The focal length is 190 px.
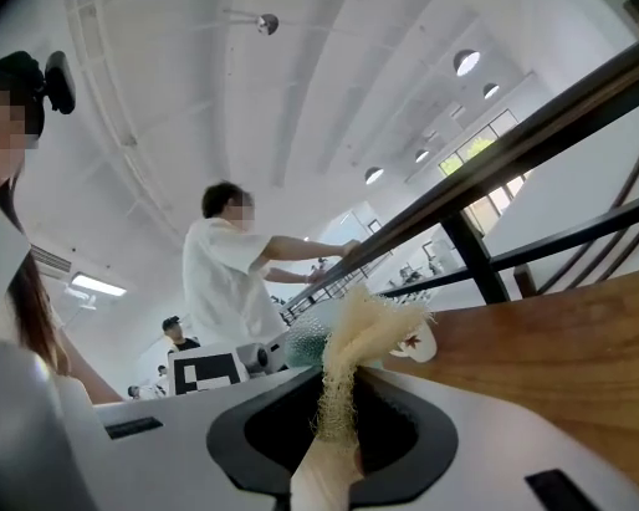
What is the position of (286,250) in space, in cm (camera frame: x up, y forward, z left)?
(2.0, 72.6, 12.7)

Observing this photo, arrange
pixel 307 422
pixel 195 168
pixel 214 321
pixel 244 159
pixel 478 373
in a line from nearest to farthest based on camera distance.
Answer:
pixel 307 422, pixel 478 373, pixel 214 321, pixel 195 168, pixel 244 159

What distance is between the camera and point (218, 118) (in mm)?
2319

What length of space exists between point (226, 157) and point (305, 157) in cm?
168.9

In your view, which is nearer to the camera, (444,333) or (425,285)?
(444,333)

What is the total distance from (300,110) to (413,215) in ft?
11.526

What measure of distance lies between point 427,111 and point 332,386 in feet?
18.970

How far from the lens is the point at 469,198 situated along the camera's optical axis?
0.321 meters

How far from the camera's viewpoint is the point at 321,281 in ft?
3.706

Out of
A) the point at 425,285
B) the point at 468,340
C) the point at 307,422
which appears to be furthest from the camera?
the point at 425,285

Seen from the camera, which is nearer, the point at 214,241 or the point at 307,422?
the point at 307,422

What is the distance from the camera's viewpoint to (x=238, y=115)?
2.455 metres

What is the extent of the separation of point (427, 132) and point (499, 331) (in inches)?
233.60

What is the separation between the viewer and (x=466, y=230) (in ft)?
1.180

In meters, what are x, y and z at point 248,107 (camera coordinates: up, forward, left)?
(2.247, 2.438, 1.116)

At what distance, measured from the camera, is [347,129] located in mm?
3773

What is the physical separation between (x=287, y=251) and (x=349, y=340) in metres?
0.651

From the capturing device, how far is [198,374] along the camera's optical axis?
116mm

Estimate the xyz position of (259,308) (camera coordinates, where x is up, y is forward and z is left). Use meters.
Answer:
(-0.202, 0.697, 0.235)

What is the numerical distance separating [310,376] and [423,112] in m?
5.705

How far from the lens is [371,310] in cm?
10.1

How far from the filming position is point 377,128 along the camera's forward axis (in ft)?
13.167

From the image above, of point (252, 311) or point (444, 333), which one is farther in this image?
point (252, 311)
